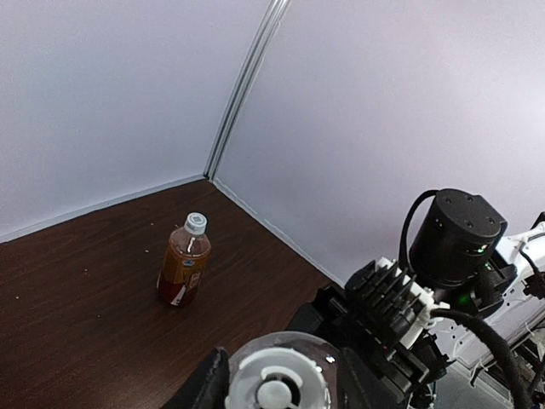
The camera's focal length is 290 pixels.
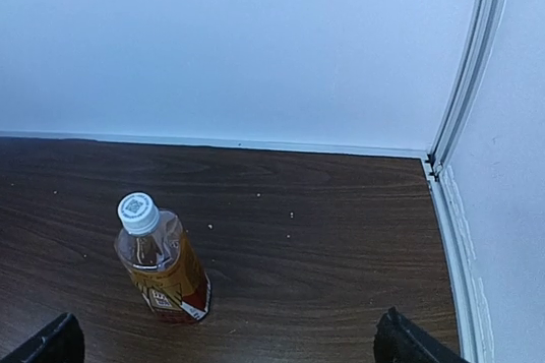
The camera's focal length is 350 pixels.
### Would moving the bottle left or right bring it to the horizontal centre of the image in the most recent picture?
Right

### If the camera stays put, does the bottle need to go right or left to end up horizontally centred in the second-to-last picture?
Right

